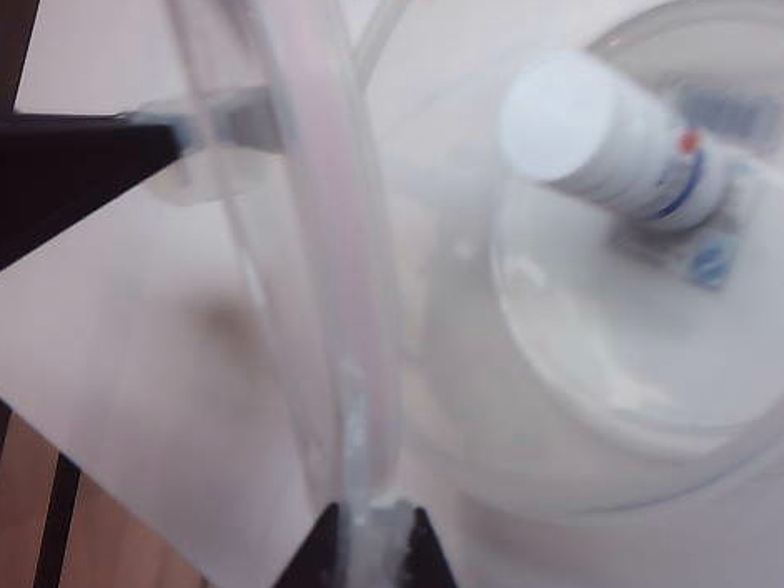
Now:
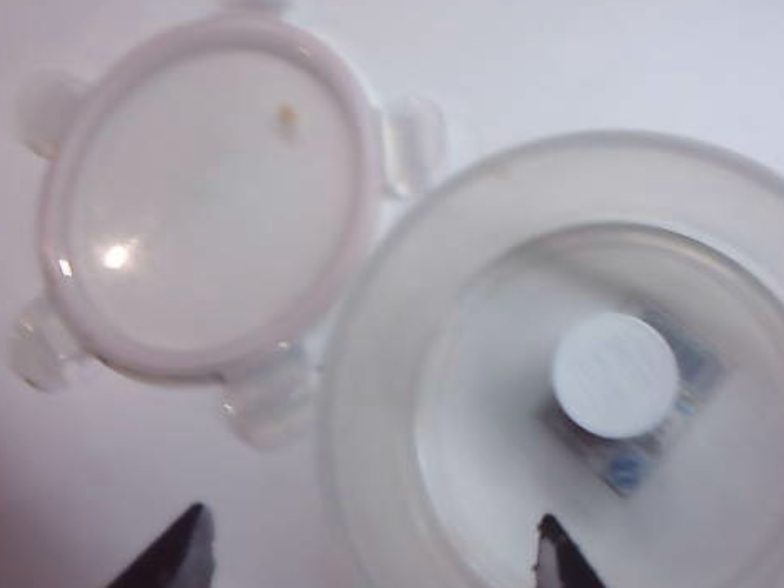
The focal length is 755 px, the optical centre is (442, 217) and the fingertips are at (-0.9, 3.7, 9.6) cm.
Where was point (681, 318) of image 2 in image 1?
[722, 79]
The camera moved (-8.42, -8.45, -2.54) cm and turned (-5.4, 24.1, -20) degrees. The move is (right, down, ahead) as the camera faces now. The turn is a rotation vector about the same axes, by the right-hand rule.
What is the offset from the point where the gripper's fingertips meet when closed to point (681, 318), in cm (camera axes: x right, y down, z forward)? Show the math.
Match in image 1: (722, 79)
Lens distortion: small
Corrected for the turn = (722, 79) rotated by (5.4, -24.1, 20) degrees = (440, 63)
Parallax in y = 63 - 318 = -255 px
Pixels from centre = 63 - 217 = -154 px
Depth = (focal length × move down - pixels from centre × move ahead) / parallax = (755 × (-8.45) - (-154) × (-2.54)) / (-255) = (-6379.75 - 391.16) / (-255) = -6770.91 / (-255) = 26.6 cm
Right of the camera = (x - centre x) × depth / focal length = (681 - 442) × 26.6 / 755 = 8.4 cm
Down from the camera = (y - centre y) × depth / focal length = (318 - 217) × 26.6 / 755 = 3.6 cm
From the fingertips = (right, down, depth) - fingertips = (8.4, 3.6, 26.6) - (-0.9, 3.7, 9.6) = (9.3, -0.1, 17.0) cm
Would closing now pinch that exact spot? no
